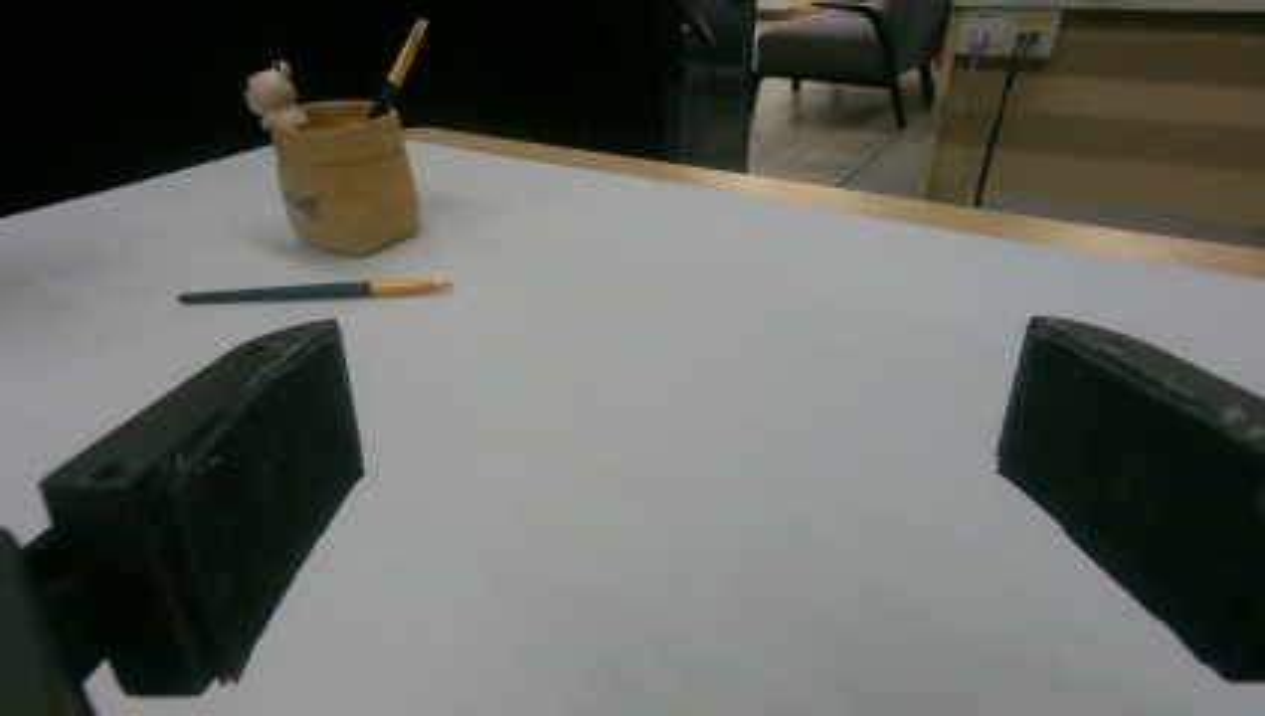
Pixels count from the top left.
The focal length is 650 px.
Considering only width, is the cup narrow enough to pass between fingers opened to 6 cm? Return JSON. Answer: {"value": false}
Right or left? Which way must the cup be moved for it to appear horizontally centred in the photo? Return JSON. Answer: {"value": "right"}
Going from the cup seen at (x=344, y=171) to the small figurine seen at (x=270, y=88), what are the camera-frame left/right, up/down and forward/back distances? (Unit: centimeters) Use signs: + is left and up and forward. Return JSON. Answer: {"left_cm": 4, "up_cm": 5, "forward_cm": 0}
